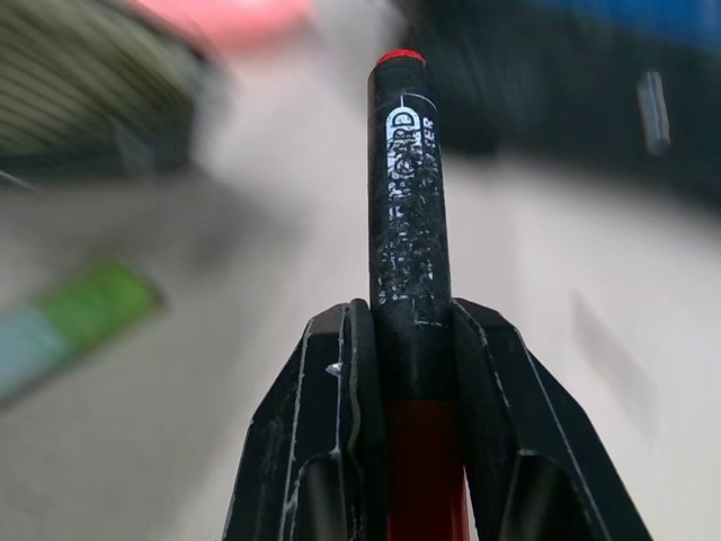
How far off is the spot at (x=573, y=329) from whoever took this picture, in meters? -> About 0.240 meters
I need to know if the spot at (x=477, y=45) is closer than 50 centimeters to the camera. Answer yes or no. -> Yes
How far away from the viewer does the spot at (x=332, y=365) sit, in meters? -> About 0.068 meters
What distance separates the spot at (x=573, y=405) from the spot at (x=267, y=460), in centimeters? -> About 4.3 centimeters
